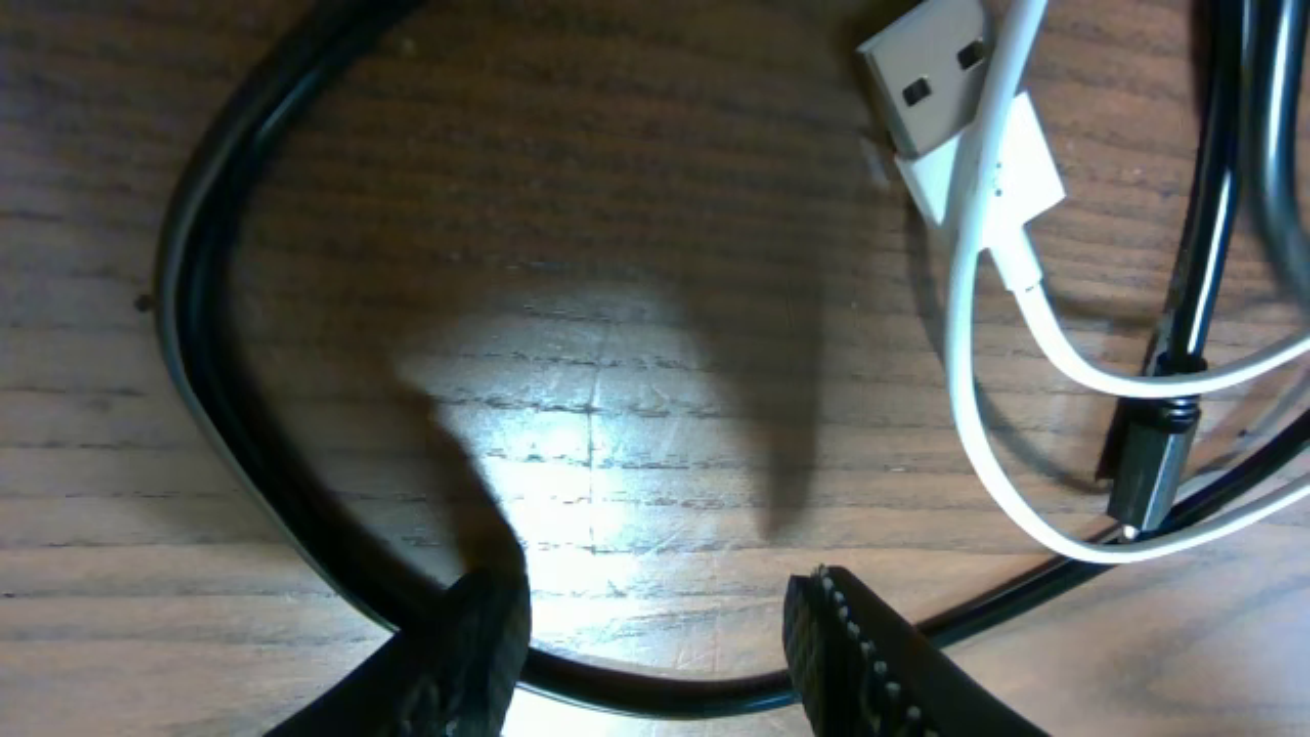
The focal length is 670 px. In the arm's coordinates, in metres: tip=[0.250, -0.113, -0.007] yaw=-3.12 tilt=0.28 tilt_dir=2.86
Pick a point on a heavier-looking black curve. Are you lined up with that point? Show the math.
Heavier-looking black curve: pixel (379, 584)
Going straight down, the gripper lands at: (641, 569)
Error right in the image ≈ -0.037 m
Error up in the image ≈ 0.007 m, after correcting for the viewing angle (in raw pixels, the point is below the landing spot)
Image right, in the arm's axes = (cos(yaw), sin(yaw)) = (cos(-3.12), sin(-3.12)) = (-1.000, -0.022)
Image up, in the arm's axes = (-sin(yaw), cos(yaw)) = (0.022, -1.000)
Move = error right × image right + error up × image up = -0.037 × (-1.000, -0.022) + 0.007 × (0.022, -1.000) = (0.037, -0.006) m
Target = tip + move = (0.250, -0.113) + (0.037, -0.006) = (0.287, -0.119) m
Distance to move = √(0.037² + (-0.006)²) = 0.037 m
Lined up (within 0.02 m)? 0.037 ≥ 0.02, so no
